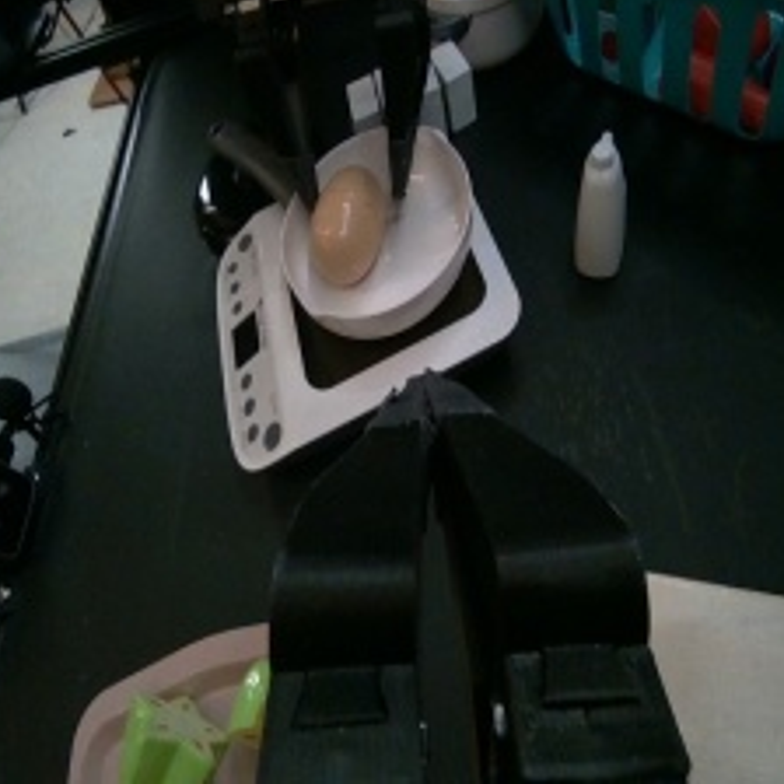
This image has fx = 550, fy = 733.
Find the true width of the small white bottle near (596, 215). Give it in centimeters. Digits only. 2.4
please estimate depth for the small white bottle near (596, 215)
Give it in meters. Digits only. 0.303
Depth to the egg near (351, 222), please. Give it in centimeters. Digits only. 30.2
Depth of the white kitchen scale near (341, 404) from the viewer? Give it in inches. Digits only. 11.6
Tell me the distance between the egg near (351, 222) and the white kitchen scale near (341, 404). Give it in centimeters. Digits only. 7.5
